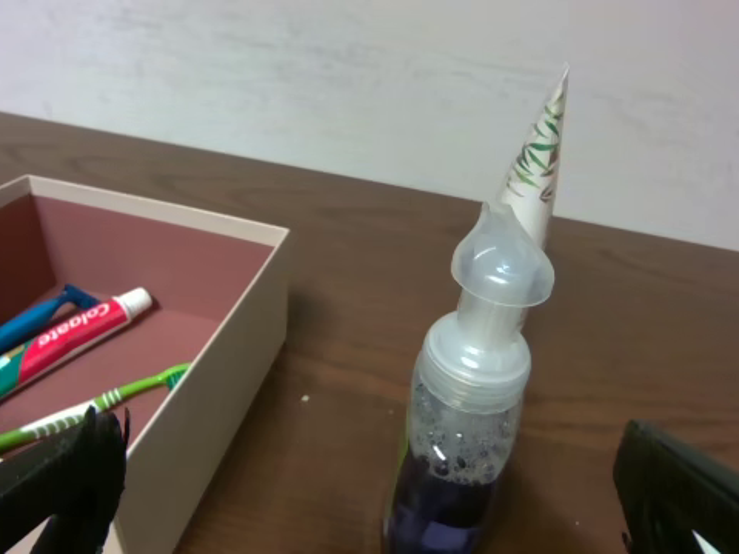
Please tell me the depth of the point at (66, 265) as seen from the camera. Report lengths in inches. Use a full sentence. The z-distance from the camera to the point at (66, 265) is 14.2 inches.
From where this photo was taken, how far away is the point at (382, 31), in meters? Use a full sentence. Measured from the camera, the point at (382, 31) is 0.518 meters away.
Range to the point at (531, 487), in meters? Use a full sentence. From the viewpoint of this photo, the point at (531, 487) is 0.289 meters away.
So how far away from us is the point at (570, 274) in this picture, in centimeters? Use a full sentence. The point at (570, 274) is at a depth of 49.3 centimeters.
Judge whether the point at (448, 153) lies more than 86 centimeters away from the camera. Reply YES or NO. NO.
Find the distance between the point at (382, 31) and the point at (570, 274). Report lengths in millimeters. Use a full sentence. Going straight from the point at (382, 31) to the point at (570, 274) covers 315 millimeters.
